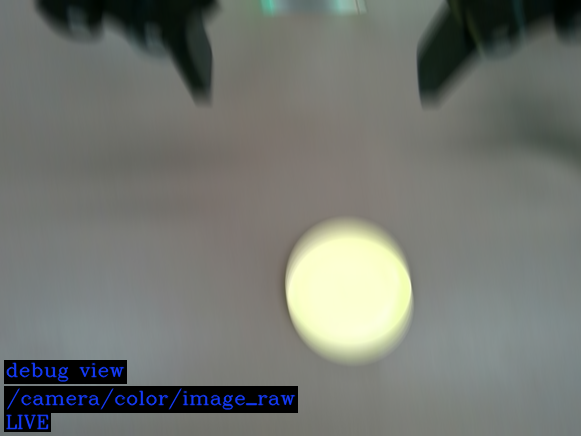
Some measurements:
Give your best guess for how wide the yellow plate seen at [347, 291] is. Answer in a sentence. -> That'd be about 189 millimetres.
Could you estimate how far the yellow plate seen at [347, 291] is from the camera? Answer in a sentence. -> It's roughly 531 millimetres from the lens.
